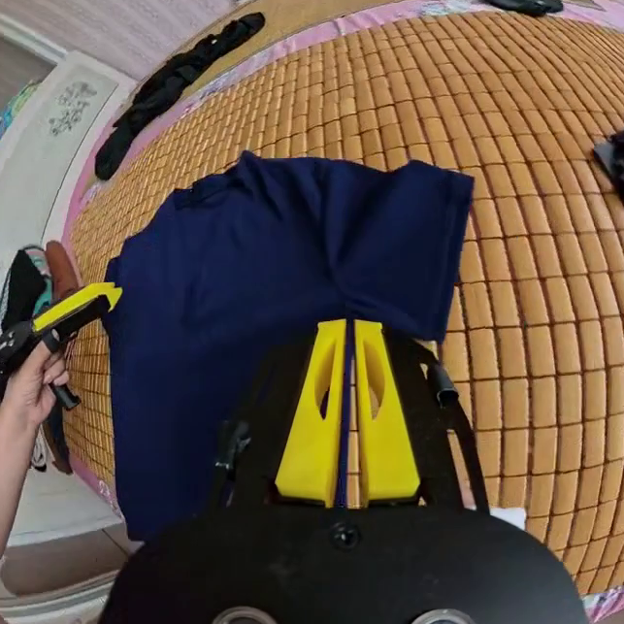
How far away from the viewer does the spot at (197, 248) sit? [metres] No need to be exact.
~0.35 m

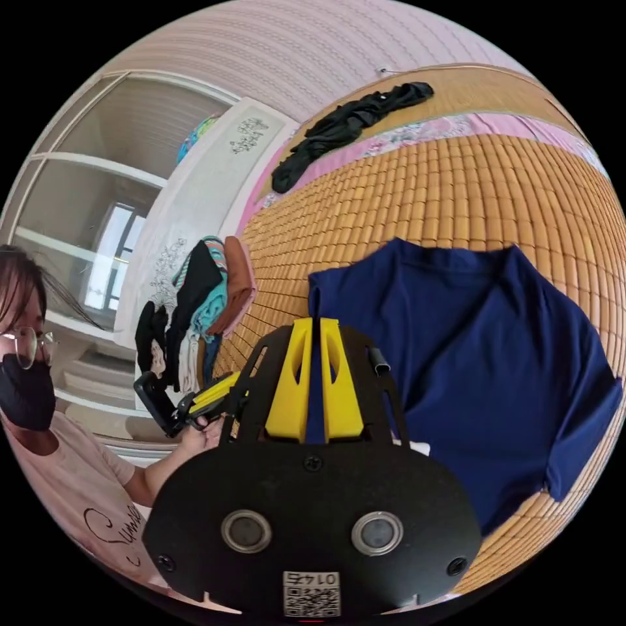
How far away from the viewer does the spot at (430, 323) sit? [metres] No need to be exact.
~0.19 m

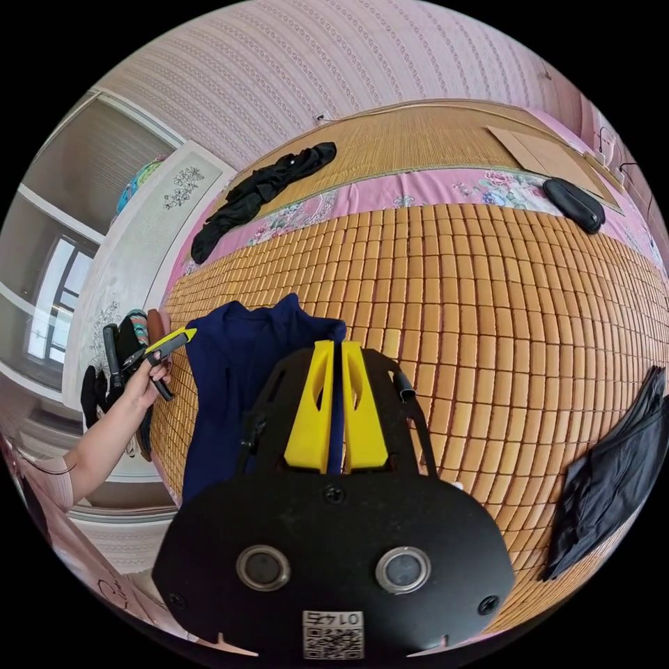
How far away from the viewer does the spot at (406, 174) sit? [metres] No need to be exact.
~0.31 m

